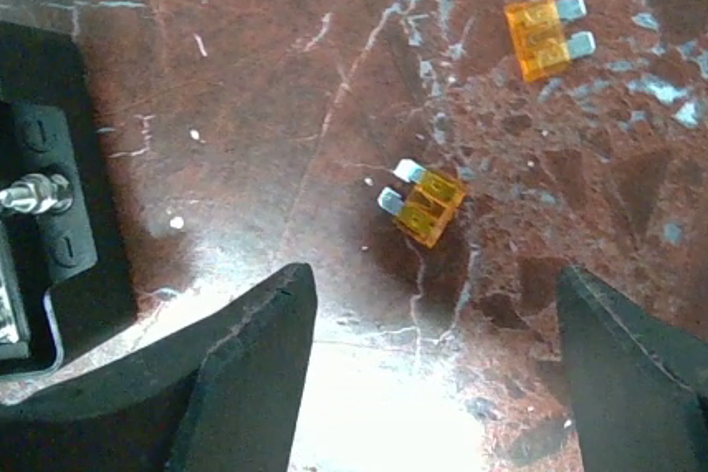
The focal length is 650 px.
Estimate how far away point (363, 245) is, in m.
0.17
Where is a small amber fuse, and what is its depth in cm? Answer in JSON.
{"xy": [543, 45], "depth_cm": 15.8}
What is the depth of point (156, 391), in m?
0.07
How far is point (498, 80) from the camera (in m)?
0.16
